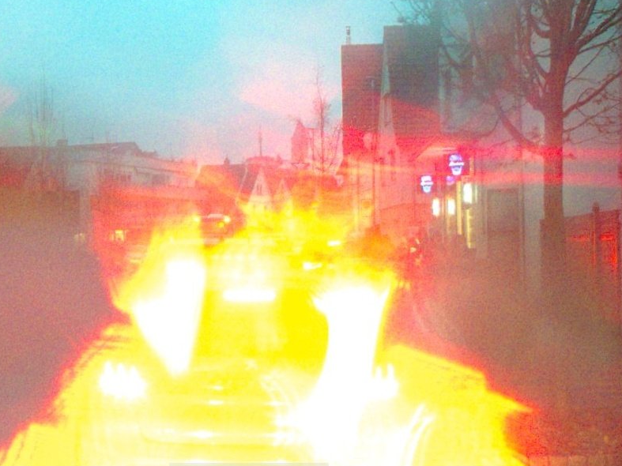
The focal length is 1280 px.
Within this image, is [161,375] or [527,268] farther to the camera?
[527,268]

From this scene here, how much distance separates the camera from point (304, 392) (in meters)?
5.92

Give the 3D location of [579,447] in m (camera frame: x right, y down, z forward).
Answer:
(1.86, 1.42, 8.95)

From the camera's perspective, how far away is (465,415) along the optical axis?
10.8 m

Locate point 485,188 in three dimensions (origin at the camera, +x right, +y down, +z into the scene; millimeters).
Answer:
(4023, -988, 29758)

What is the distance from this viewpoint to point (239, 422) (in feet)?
19.4

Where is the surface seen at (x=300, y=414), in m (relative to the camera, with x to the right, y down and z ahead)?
(-0.05, 0.80, 5.91)

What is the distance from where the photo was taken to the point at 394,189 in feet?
173

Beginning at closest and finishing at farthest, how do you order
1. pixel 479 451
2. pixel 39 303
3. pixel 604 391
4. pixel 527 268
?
pixel 479 451 < pixel 604 391 < pixel 527 268 < pixel 39 303

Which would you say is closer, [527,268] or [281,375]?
[281,375]

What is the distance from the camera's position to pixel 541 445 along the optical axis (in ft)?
29.3

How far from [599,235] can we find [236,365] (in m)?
15.7

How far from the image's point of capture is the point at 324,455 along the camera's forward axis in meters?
5.88

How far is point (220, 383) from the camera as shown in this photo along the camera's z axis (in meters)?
5.90

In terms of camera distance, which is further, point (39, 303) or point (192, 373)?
point (39, 303)

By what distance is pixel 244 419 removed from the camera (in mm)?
5907

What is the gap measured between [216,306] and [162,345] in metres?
0.35

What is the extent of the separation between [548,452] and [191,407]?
3712 millimetres

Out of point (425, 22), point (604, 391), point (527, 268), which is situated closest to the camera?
point (425, 22)

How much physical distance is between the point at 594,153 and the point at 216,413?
769 inches

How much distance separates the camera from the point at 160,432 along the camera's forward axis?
5922 millimetres

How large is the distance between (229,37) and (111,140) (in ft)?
239

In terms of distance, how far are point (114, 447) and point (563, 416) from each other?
190 inches
